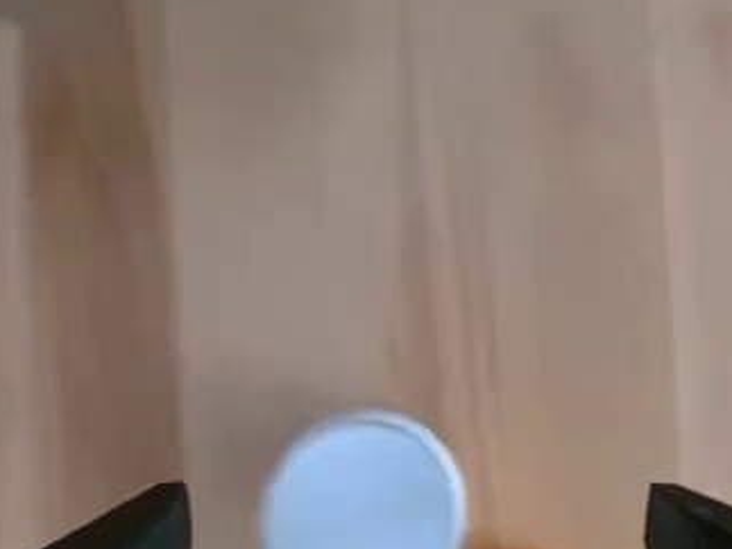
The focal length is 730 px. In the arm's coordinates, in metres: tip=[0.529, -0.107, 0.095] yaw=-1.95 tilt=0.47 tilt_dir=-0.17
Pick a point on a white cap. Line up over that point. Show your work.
White cap: at (363, 507)
Going straight down, the gripper lands at: (431, 501)
Offset right in the image ≈ -0.013 m
Offset up in the image ≈ -0.001 m
Image right, in the arm's axes = (cos(yaw), sin(yaw)) = (cos(-1.95), sin(-1.95)) = (-0.370, -0.929)
Image up, in the arm's axes = (-sin(yaw), cos(yaw)) = (0.929, -0.370)
Move = offset right * image right + offset up * image up = -0.013 * (-0.370, -0.929) + (-0.001) * (0.929, -0.370) = (0.004, 0.012) m
Target = tip + move = (0.529, -0.107) + (0.004, 0.012) = (0.533, -0.095) m
Length of the move = sqrt(0.004^2 + 0.012^2) = 0.013 m
Lined up before moving (within 0.02 m)? 0.013 < 0.02, so yes
